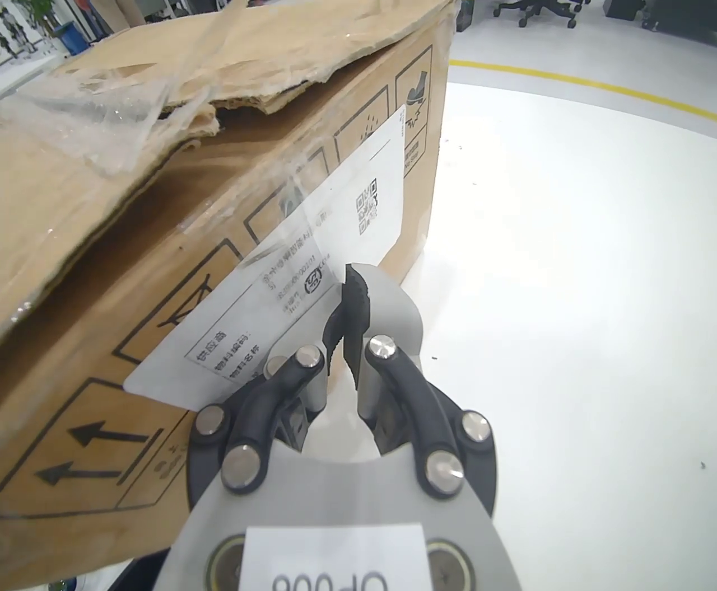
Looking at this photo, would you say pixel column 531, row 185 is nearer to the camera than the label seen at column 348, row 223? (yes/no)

no

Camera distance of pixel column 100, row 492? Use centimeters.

approximately 6.1 centimeters

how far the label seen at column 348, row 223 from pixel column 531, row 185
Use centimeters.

approximately 24.9 centimeters

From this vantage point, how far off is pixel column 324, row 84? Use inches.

approximately 3.2 inches

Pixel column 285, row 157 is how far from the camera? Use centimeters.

approximately 7.1 centimeters

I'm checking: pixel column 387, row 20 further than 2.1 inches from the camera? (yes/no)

yes

